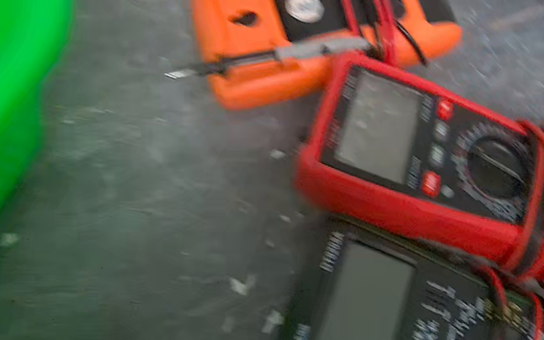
The red multimeter at (448,172) and the orange multimeter at (317,26) are 11 cm apart.
The spot at pixel (531,151) and the spot at pixel (225,234) are 17 cm apart.
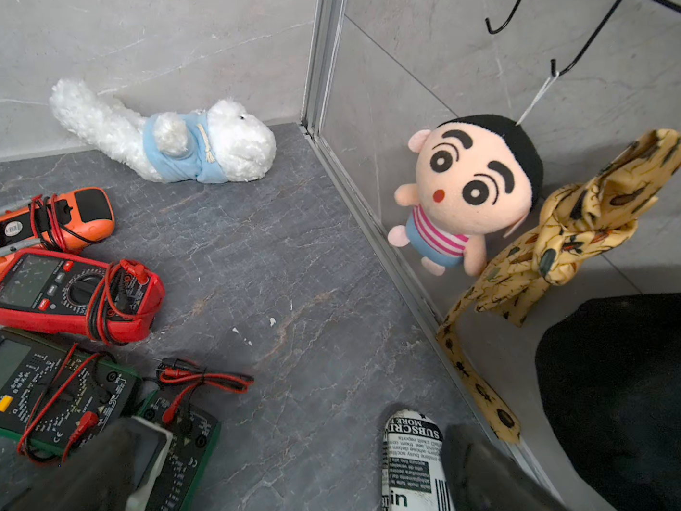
The red meter at (69,293) and the orange meter at (34,228) are 11 cm apart.
The spot at pixel (75,349) and the spot at pixel (615,46) are 54 cm apart.
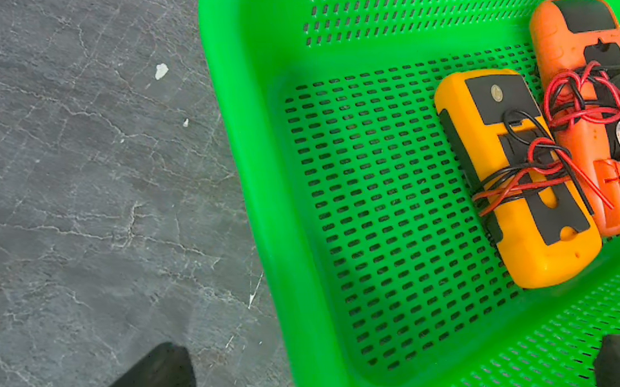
The green basket at (245,89) and the spot at pixel (593,47) are 26 cm apart.
The spot at pixel (260,368) and the orange multimeter at (599,115) are 26 cm apart.
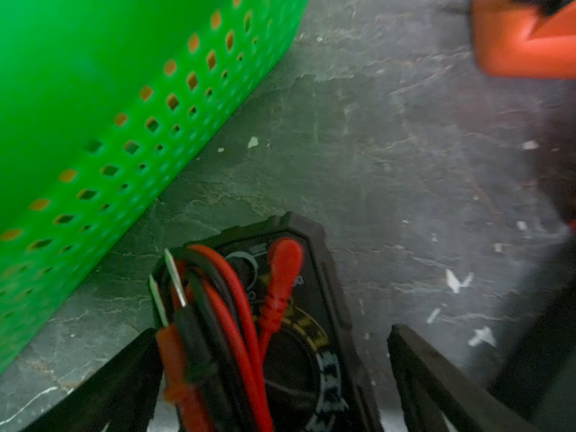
The spot at pixel (403,293) and the spot at pixel (162,262) are 10 cm apart.
The spot at pixel (116,297) and the spot at pixel (139,369) are 4 cm apart.
